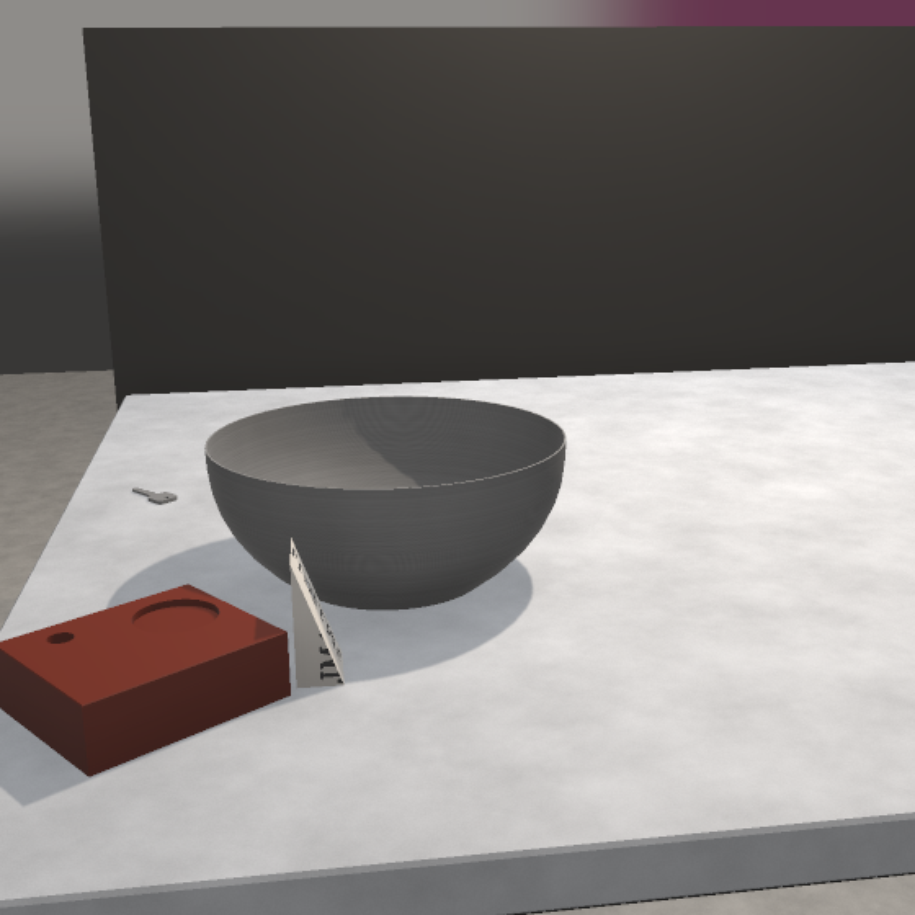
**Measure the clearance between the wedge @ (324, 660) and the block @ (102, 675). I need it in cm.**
0.7 cm.

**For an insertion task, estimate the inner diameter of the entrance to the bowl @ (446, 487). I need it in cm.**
22.6 cm.

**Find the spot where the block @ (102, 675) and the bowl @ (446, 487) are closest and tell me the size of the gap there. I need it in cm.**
4.7 cm.

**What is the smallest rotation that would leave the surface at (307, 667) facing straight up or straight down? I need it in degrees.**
90°.

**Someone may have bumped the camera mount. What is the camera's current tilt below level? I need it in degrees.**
16°.

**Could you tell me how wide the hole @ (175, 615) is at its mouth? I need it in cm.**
4.6 cm.

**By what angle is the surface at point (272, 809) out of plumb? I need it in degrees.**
90°.

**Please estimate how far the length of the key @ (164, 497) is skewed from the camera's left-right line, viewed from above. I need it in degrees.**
42°.

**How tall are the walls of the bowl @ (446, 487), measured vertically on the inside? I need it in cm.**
8.8 cm.

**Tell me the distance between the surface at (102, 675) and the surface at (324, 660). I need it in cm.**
11.7 cm.

